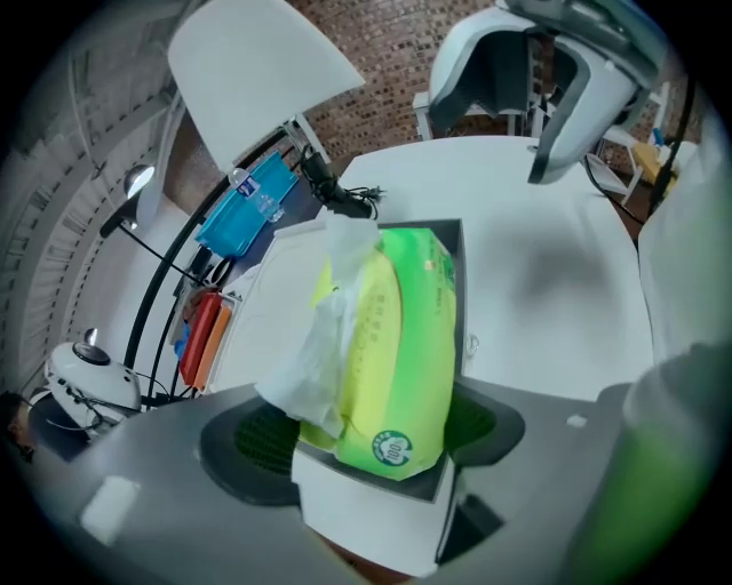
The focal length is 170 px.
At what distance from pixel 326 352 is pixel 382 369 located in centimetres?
3.0

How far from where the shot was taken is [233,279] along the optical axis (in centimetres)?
45.5

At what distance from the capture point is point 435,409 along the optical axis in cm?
7.2

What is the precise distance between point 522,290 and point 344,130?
7.368 ft

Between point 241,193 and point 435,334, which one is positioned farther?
point 241,193

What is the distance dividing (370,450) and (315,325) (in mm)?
73

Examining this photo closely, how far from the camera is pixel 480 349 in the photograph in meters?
0.15

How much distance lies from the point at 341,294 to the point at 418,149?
489 mm

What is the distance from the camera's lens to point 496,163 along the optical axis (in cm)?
24.7

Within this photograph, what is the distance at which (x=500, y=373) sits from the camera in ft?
0.43

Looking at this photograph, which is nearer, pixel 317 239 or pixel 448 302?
pixel 448 302

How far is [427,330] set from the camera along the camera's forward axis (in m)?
0.09

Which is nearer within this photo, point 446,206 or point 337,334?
point 337,334

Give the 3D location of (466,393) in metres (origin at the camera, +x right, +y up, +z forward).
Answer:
(0.051, -0.052, 0.073)

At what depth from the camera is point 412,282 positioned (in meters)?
0.10

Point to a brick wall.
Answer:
(396,50)

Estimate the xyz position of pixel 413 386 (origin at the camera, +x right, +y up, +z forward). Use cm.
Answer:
(2.4, -4.7, 7.7)

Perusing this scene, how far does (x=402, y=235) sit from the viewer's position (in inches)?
4.45
